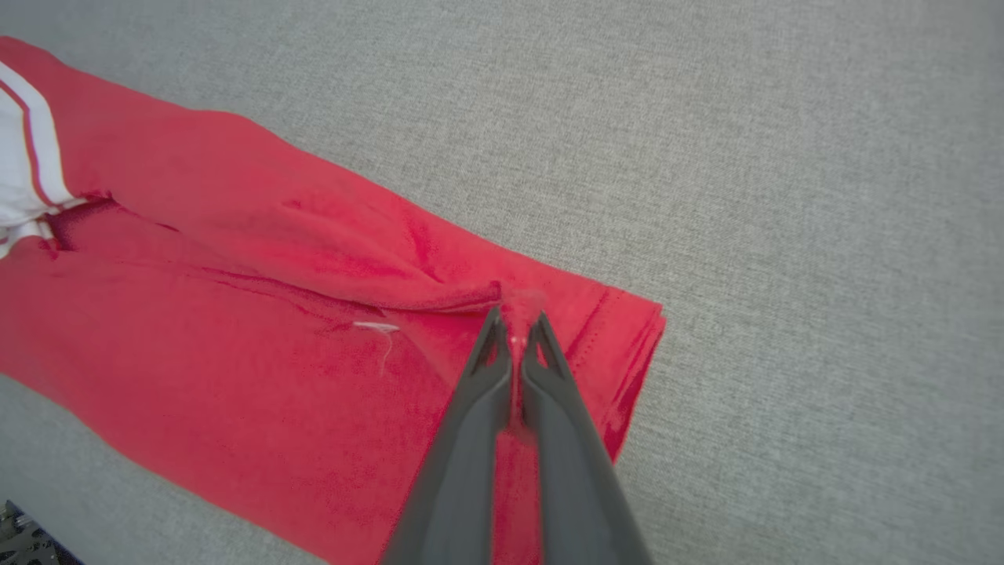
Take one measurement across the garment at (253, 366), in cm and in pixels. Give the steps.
Real span: about 14.9 cm
Endpoints: (197, 493), (343, 168)
Span in pixels = sqrt((343 - 197)^2 + (493 - 168)^2) = 356 px
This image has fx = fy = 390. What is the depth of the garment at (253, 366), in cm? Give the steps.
Distance = focal length * real span / span in pixels = 390 * 14.9 / 356 = 16.3 cm
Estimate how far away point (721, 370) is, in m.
0.140
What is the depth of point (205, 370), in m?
0.161
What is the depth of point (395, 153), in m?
0.185
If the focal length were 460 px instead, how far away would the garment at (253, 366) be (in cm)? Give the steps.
Distance = focal length * real span / span in pixels = 460 * 14.9 / 356 = 19.3 cm
